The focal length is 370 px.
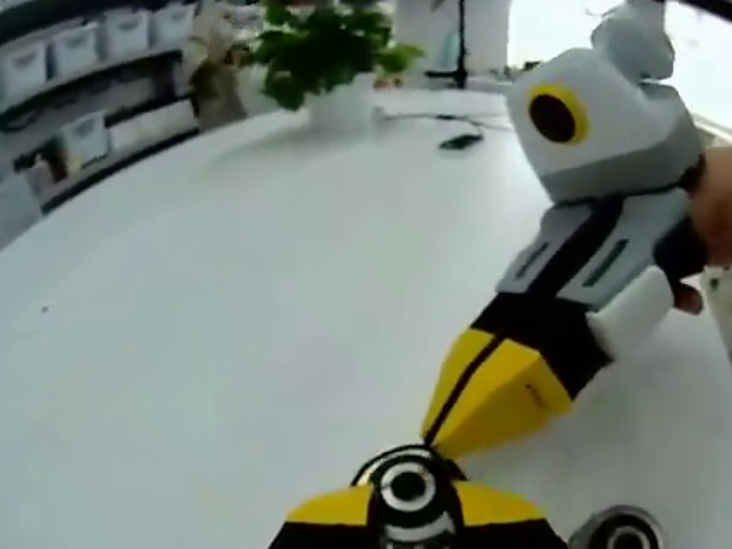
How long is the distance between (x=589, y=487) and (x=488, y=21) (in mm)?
5235

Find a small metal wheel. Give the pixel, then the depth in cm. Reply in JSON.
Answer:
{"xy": [412, 485], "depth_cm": 11.3}

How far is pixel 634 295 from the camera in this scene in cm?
8.9

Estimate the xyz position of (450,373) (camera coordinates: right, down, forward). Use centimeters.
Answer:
(3.1, 3.7, 13.1)

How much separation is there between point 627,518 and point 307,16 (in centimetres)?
85.3

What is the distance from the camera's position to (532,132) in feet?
0.450

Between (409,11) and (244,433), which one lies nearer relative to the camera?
(244,433)

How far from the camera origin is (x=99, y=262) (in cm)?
35.2

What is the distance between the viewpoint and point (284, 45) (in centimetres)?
60.0

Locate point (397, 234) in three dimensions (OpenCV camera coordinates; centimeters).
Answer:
(2.6, -3.4, 31.6)

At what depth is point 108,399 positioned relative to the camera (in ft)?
0.593

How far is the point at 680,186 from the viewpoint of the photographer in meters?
0.104

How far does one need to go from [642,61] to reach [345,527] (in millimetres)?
187

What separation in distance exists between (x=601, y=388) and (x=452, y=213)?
0.226 meters

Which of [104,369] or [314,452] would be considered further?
[104,369]

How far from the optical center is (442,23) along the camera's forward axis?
12.142ft

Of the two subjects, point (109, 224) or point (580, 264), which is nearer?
point (580, 264)

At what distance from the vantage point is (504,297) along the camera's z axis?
14.3 cm
